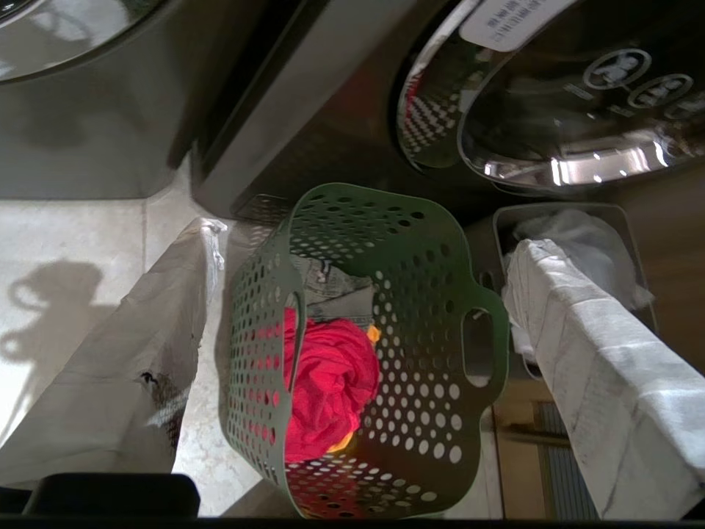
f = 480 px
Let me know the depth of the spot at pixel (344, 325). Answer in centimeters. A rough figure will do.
Estimated at 69 centimeters.

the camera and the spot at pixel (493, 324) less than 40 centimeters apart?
no

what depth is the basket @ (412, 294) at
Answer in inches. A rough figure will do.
The camera is 29 inches from the basket @ (412, 294).

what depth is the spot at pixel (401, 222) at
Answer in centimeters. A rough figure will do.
Roughly 70 centimeters from the viewpoint.

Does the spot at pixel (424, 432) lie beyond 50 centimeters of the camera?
yes

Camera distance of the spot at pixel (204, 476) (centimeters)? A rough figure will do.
Roughly 70 centimeters.

